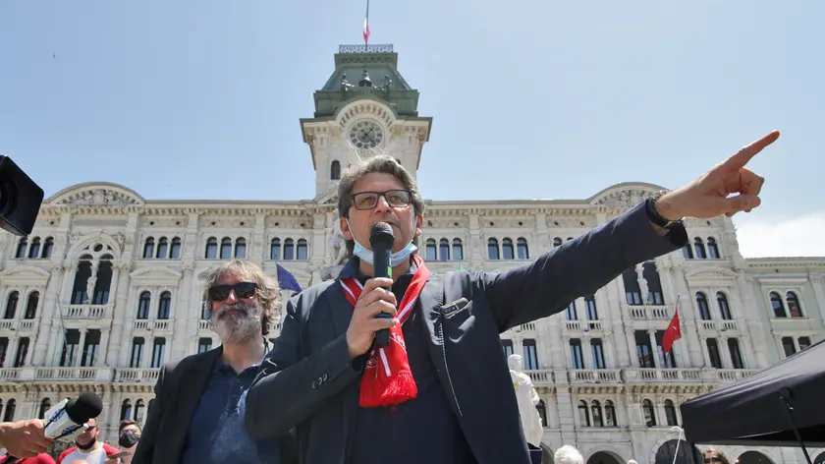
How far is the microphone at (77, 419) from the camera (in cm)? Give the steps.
Opposite edges: (44, 435), (99, 396)
Real size across the view ≈ 39.1 cm
Apparent size = √((99 − 44)² + (435 − 396)²) = 67 px
Focal length ≈ 550 px
Distance = focal length × real size / apparent size = 550 × 39.1 / 67 = 321.0 cm
